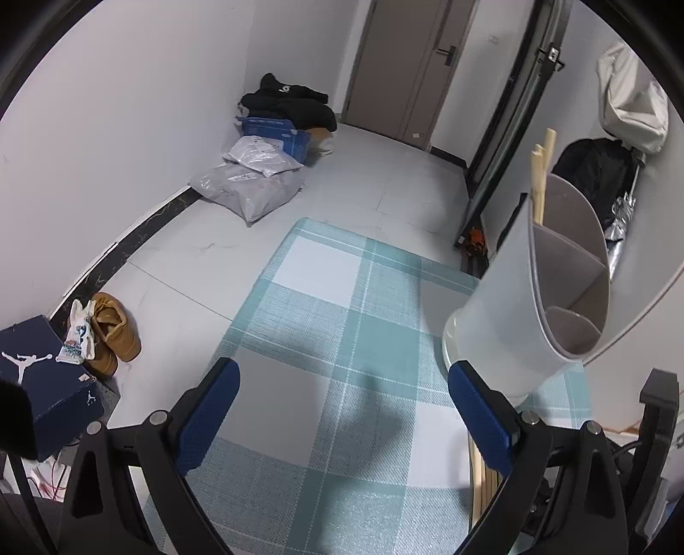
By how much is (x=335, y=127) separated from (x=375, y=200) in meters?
0.554

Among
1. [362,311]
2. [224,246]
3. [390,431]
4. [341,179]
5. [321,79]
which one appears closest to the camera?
[390,431]

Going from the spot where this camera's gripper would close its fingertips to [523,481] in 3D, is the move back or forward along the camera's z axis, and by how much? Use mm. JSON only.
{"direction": "back", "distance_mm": 92}

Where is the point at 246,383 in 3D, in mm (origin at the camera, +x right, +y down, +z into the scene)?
(-68, 66, 172)

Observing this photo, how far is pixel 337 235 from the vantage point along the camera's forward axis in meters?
0.304

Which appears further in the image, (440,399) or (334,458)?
(440,399)

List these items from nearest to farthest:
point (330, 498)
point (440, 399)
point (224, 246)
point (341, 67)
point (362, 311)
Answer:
point (330, 498) → point (440, 399) → point (362, 311) → point (224, 246) → point (341, 67)

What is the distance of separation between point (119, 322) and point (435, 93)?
256.2 cm

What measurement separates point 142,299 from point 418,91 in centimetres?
244.0

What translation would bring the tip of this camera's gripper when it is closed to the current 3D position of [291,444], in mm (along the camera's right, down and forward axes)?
(-33, 67, 22)

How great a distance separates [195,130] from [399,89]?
187.7 centimetres

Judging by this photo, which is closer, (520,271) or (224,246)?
(520,271)

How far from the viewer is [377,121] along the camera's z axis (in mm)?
2069

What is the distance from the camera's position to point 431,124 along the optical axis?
75.66 inches

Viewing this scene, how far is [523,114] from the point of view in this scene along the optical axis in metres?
0.592

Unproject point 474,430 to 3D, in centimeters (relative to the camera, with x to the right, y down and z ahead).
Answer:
(4.9, 5.1, 7.8)

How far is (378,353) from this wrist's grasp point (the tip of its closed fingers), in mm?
92

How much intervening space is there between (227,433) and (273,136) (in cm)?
121.7

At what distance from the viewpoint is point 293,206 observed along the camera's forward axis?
1.060 m

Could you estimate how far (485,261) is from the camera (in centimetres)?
100.5

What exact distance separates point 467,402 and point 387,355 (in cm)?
13.1

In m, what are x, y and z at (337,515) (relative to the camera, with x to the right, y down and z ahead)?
(-0.002, 0.145, 0.125)

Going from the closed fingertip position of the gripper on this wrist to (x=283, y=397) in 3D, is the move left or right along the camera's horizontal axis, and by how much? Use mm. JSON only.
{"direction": "left", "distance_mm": 41}

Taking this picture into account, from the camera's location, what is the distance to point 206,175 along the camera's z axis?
903mm

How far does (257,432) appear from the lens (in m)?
0.152

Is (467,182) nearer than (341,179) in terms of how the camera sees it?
No

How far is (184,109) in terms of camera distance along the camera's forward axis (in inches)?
25.66
